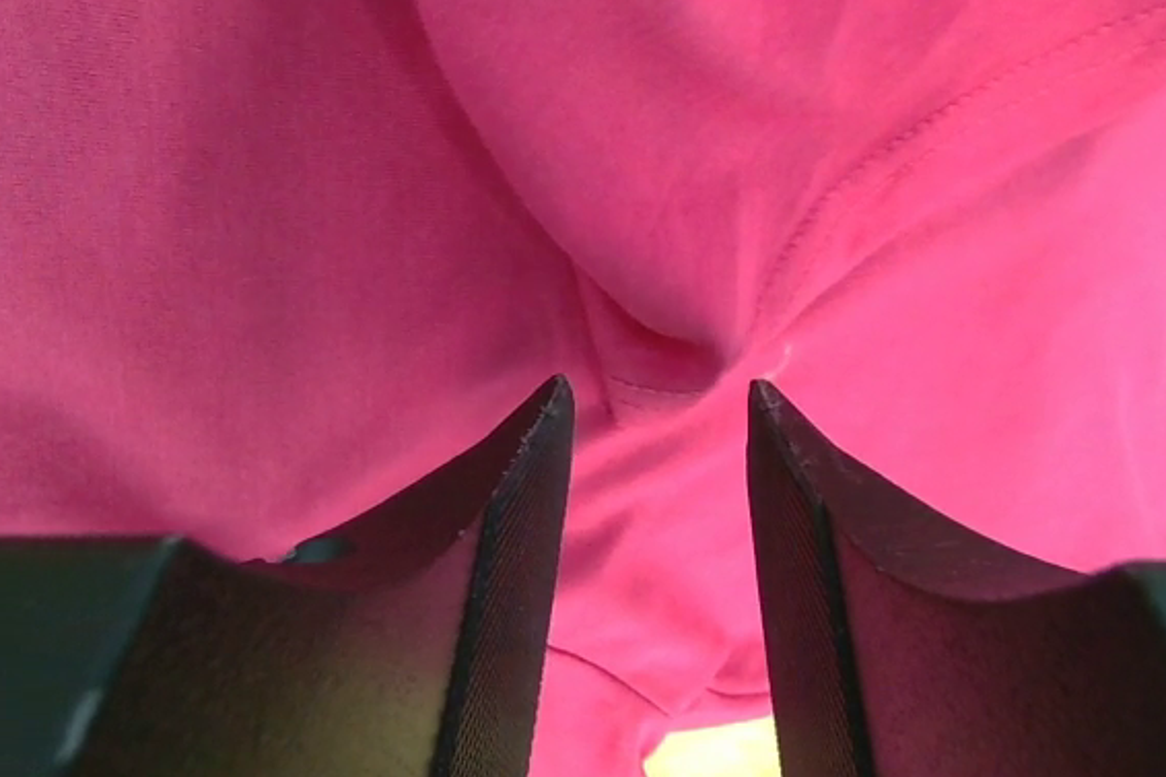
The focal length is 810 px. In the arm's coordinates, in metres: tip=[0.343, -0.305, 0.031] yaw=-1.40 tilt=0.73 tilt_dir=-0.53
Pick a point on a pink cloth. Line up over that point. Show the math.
Pink cloth: pixel (404, 106)
Spot straight below the gripper: (647, 399)
Gap right in the picture ≈ -0.037 m
Gap up in the picture ≈ 0.055 m
Picture right, in the arm's axes = (cos(yaw), sin(yaw)) = (cos(-1.40), sin(-1.40)) = (0.170, -0.985)
Picture up, in the arm's axes = (-sin(yaw), cos(yaw)) = (0.985, 0.170)
Move = gap right × picture right + gap up × picture up = -0.037 × (0.170, -0.985) + 0.055 × (0.985, 0.170) = (0.048, 0.046) m
New position = tip + move = (0.343, -0.305) + (0.048, 0.046) = (0.391, -0.259) m
Length of the move = √(0.048² + 0.046²) = 0.066 m
Already lined up (within 0.02 m)? 0.066 ≥ 0.02, so no
